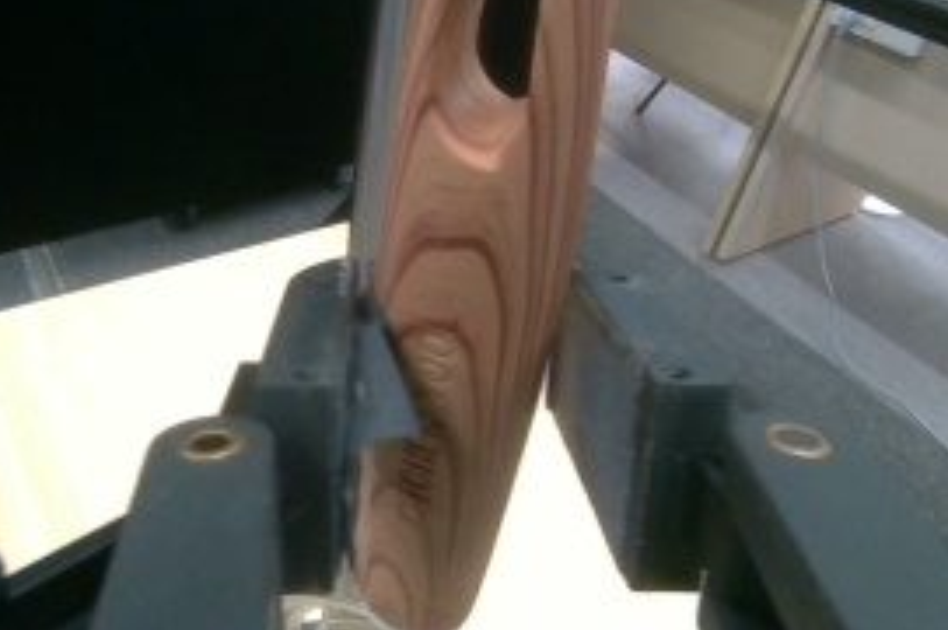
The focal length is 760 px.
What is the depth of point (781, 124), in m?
1.192
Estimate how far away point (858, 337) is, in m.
1.209
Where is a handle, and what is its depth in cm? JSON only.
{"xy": [487, 201], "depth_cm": 8.7}
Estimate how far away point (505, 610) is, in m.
0.412
